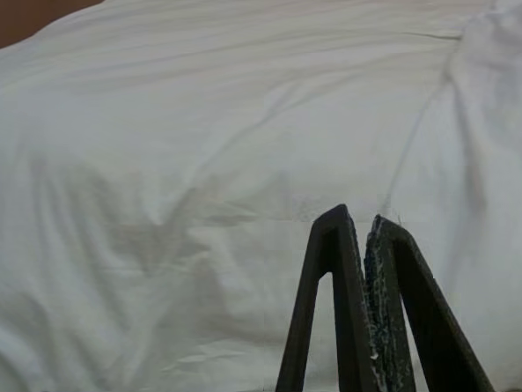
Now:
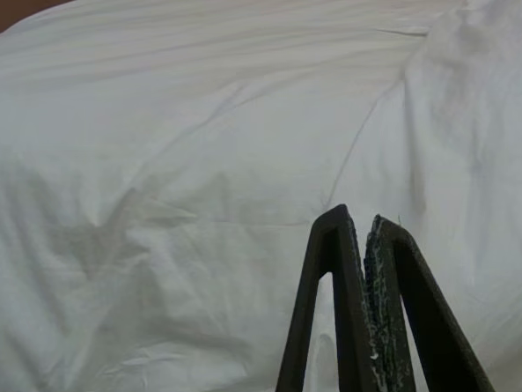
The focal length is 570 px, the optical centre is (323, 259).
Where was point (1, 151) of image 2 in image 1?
[61, 151]
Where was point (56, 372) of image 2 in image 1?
[115, 369]
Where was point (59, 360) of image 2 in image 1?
[118, 357]
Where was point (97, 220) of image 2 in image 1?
[158, 219]
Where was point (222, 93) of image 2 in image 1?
[274, 94]
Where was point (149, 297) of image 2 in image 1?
[208, 294]
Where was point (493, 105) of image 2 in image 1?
out of view
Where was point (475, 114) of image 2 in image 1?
out of view
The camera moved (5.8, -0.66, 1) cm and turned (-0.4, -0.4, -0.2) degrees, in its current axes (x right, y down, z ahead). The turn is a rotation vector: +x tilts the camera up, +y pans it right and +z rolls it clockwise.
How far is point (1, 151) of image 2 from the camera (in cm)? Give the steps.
In image 1: (61, 151)
Lens distortion: small
With the camera's turn undone = (61, 151) rotated by (0.4, 0.4, 0.2) degrees = (66, 146)
Parallax in x = 66 - 1 = 65 px
Pixels from centre = 66 - 323 = -257 px
Depth = (focal length · move right - pixels from centre · move ahead) / parallax = (570 · 5.8 - (-257) · 1) / 65 = (3306 - (-257)) / 65 = 3563 / 65 = 54.8 cm
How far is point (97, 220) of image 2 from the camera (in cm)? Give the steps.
In image 1: (158, 219)
Lens distortion: small
With the camera's turn undone = (158, 219) rotated by (0.4, 0.4, 0.2) degrees = (162, 215)
Parallax in x = 162 - 97 = 65 px
Pixels from centre = 162 - 323 = -161 px
Depth = (focal length · move right - pixels from centre · move ahead) / parallax = (570 · 5.8 - (-161) · 1) / 65 = (3306 - (-161)) / 65 = 3467 / 65 = 53.3 cm
